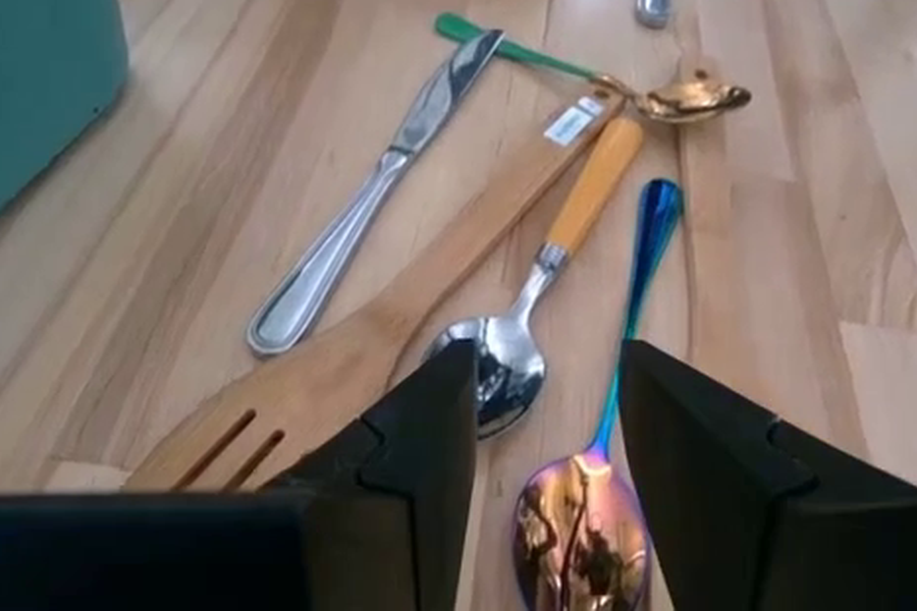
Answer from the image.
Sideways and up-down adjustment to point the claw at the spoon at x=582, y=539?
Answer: 1.6 centimeters right; 8.5 centimeters down
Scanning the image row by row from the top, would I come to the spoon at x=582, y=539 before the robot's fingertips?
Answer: no
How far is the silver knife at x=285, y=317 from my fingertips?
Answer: ~14.8 centimeters
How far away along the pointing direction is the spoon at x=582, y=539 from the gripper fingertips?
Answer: ~5.1 centimeters
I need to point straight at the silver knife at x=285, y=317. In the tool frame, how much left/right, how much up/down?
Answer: 8.6 centimeters left; 4.2 centimeters down
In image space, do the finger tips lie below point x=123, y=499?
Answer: no
